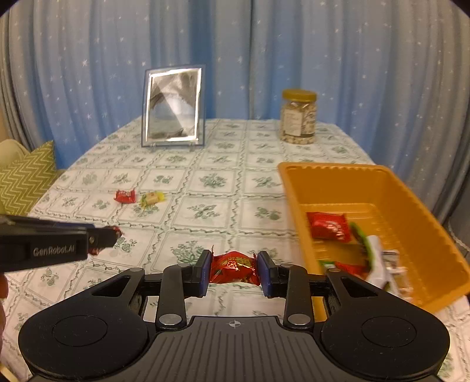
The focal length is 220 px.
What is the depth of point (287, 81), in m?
0.737
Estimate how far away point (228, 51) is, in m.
0.621
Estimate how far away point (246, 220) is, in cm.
32.3
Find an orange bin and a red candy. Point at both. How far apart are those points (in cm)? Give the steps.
Orange bin: at (372, 198), depth ≈ 33.9 cm
Red candy: at (325, 226), depth ≈ 26.7 cm
Offset across the image ≈ 13.6 cm
Depth offset = 33.9 - 26.7 = 7.2 cm
Distance = sqrt(offset across the image^2 + depth offset^2) = sqrt(13.6^2 + 7.2^2) = 15.4 cm
